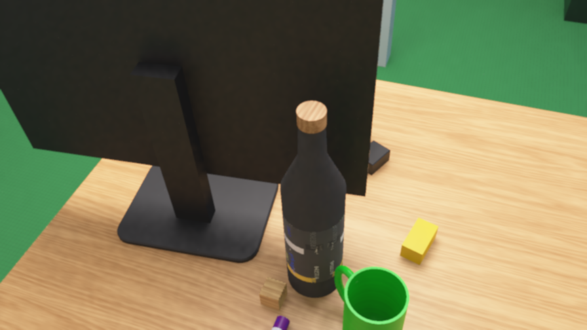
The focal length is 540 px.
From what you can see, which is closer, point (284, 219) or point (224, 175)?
point (284, 219)

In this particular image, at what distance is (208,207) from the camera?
0.79 meters

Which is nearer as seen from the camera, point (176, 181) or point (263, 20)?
point (263, 20)

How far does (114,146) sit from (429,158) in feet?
1.63

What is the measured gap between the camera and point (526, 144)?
35.72 inches

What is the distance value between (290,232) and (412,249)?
0.656 feet

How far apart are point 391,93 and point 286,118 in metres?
0.42

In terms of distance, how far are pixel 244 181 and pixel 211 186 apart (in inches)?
2.04

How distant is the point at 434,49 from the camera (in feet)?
8.04

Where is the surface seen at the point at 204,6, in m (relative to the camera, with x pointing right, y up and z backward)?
(-0.094, 0.166, -0.562)

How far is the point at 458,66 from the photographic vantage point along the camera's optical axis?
7.727 feet

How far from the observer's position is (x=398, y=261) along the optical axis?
0.76m

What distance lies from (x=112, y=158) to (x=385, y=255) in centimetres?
42.2

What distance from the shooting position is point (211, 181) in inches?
34.02

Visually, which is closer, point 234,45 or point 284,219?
point 234,45

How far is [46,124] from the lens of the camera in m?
0.77

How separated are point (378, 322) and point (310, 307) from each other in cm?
15.4

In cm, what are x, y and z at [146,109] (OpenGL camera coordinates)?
(-18.0, 6.8, -65.6)

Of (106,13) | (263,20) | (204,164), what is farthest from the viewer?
(204,164)

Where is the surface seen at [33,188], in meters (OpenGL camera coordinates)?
(-0.948, -0.085, -1.959)

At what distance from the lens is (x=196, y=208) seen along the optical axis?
2.579 ft

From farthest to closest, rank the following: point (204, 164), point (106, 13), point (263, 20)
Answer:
1. point (204, 164)
2. point (106, 13)
3. point (263, 20)

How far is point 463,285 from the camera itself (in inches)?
28.70
